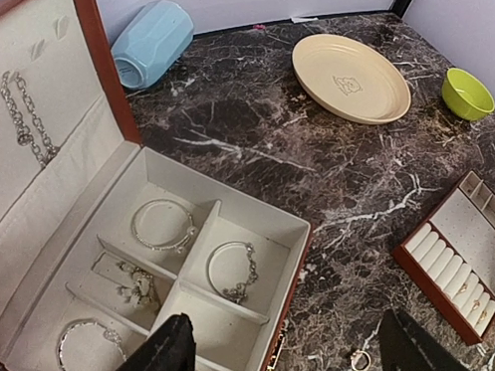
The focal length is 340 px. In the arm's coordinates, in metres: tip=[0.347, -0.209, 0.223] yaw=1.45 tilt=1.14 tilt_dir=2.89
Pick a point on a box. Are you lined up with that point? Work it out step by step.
Box: pixel (60, 227)
Going straight down, the gripper lands at: (223, 364)
Gap right in the image ≈ -0.141 m
Gap up in the image ≈ 0.080 m
Image right, in the arm's axes = (cos(yaw), sin(yaw)) = (cos(1.45), sin(1.45)) = (0.121, 0.993)
Image up, in the arm's axes = (-sin(yaw), cos(yaw)) = (-0.993, 0.121)
Move = gap right · image right + gap up · image up = -0.141 · (0.121, 0.993) + 0.080 · (-0.993, 0.121) = (-0.097, -0.130) m
Target = tip + move = (0.347, -0.209) + (-0.097, -0.130) = (0.250, -0.339) m
Distance to move = √((-0.097)² + (-0.130)²) = 0.162 m
Lined up (within 0.02 m)? 0.162 ≥ 0.02, so no
